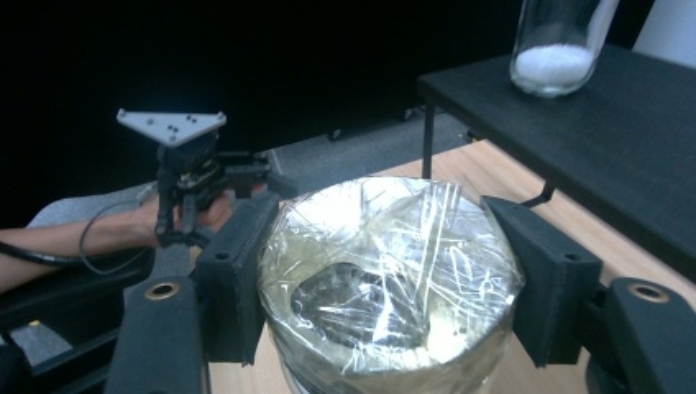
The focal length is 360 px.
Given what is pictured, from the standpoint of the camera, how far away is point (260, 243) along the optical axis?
8.7cm

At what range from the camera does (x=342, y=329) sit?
0.073m

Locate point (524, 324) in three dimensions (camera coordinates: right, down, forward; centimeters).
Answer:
(4.2, 3.0, 8.4)

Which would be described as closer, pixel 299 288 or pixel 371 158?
pixel 299 288

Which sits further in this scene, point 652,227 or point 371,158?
point 371,158

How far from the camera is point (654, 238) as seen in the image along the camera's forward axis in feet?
0.642

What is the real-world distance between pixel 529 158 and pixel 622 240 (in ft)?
1.241

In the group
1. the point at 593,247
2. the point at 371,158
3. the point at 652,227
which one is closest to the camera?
the point at 652,227

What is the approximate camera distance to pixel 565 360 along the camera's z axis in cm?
8.0

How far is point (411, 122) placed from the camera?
6.301 ft

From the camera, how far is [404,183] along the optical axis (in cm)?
10.5

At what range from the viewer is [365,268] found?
81 mm

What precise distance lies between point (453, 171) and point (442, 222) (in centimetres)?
54.0

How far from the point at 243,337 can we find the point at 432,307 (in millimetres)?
42

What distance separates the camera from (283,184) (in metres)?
0.412

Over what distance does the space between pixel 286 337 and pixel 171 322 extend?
24 mm

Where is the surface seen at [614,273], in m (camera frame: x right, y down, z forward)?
(0.359, 0.102, 0.477)
